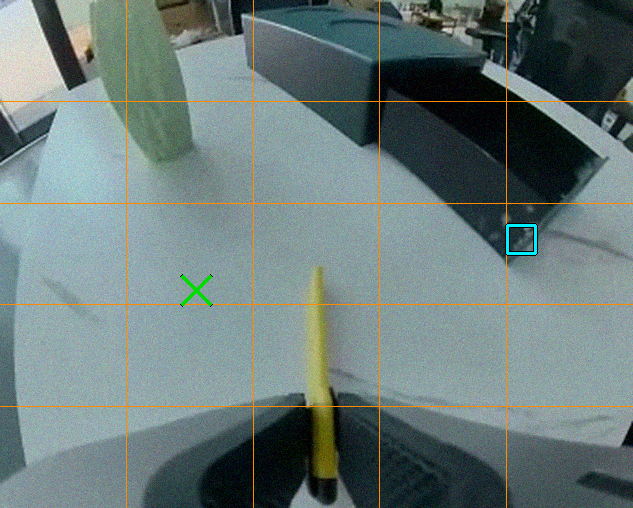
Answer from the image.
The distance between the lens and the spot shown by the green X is 0.14 metres.
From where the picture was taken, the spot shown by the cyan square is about 0.14 metres away.
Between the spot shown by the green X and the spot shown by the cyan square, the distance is 0.18 metres.
